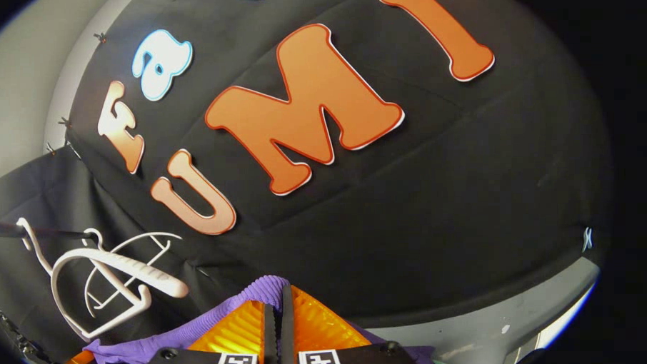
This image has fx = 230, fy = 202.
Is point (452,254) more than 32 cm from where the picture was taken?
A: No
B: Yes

B

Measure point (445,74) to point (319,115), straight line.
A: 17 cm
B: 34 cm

B

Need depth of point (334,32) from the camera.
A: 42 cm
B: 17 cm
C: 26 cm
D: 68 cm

A

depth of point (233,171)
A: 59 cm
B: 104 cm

A

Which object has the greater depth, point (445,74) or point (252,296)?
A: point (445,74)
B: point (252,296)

A

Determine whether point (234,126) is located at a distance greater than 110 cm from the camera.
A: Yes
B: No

B

